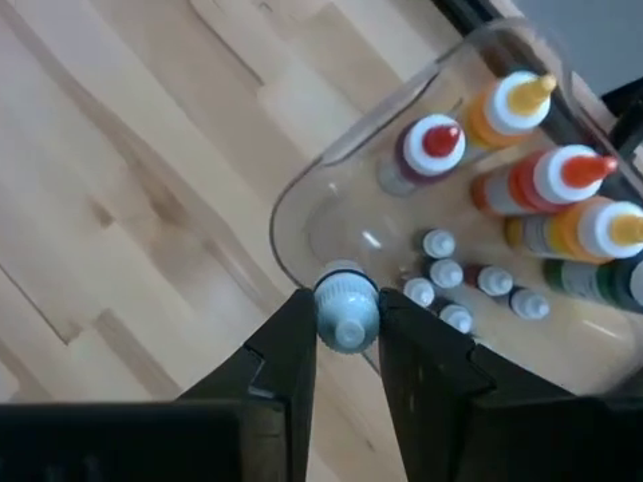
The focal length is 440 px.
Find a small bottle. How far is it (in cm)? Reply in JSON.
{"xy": [553, 178], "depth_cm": 20.8}
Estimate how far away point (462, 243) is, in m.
0.31
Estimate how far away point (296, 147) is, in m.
0.31
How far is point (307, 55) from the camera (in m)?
0.31
